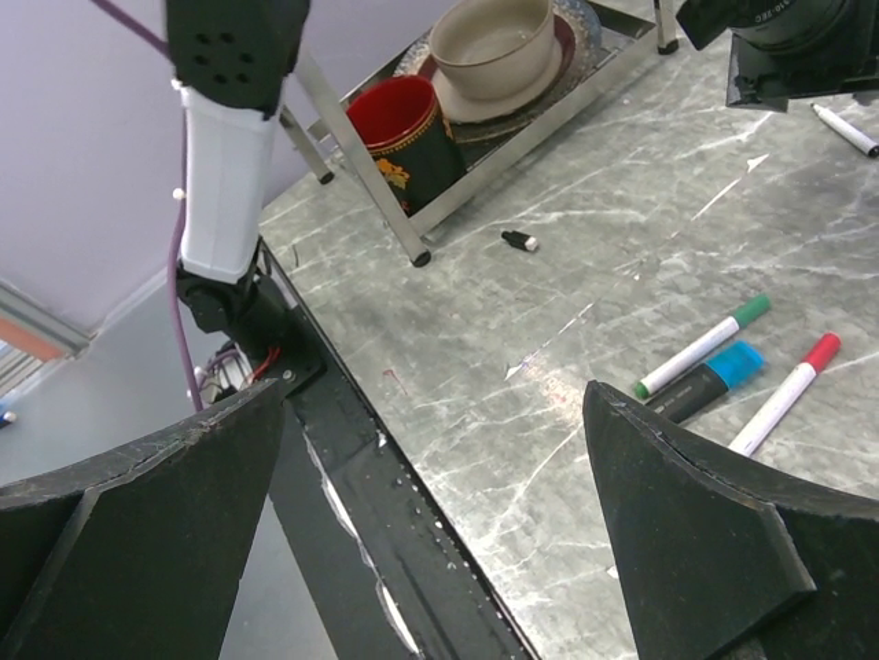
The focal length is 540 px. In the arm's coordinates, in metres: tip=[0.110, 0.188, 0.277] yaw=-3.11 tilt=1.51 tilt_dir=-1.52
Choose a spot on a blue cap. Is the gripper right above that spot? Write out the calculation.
Blue cap: at (736, 365)
Spot straight below the gripper: (612, 583)
Offset right in the picture ≈ 0.112 m
Offset up in the picture ≈ 0.133 m
Picture right, in the arm's axes = (cos(yaw), sin(yaw)) = (cos(-3.11), sin(-3.11)) = (-1.000, -0.032)
Picture up, in the arm's axes = (-sin(yaw), cos(yaw)) = (0.032, -1.000)
Move = offset right × picture right + offset up × picture up = 0.112 × (-1.000, -0.032) + 0.133 × (0.032, -1.000) = (-0.108, -0.137) m
New position = tip + move = (0.110, 0.188) + (-0.108, -0.137) = (0.002, 0.051) m
Length of the move = √((-0.108)² + (-0.137)²) = 0.174 m
Lined up (within 0.02 m)? 0.174 ≥ 0.02, so no
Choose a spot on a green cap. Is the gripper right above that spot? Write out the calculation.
Green cap: at (758, 305)
Spot straight below the gripper: (612, 583)
Offset right in the picture ≈ 0.143 m
Offset up in the picture ≈ 0.185 m
Picture right, in the arm's axes = (cos(yaw), sin(yaw)) = (cos(-3.11), sin(-3.11)) = (-1.000, -0.032)
Picture up, in the arm's axes = (-sin(yaw), cos(yaw)) = (0.032, -1.000)
Move = offset right × picture right + offset up × picture up = 0.143 × (-1.000, -0.032) + 0.185 × (0.032, -1.000) = (-0.137, -0.190) m
New position = tip + move = (0.110, 0.188) + (-0.137, -0.190) = (-0.027, -0.002) m
Length of the move = √((-0.137)² + (-0.190)²) = 0.234 m
Lined up (within 0.02 m)? 0.234 ≥ 0.02, so no
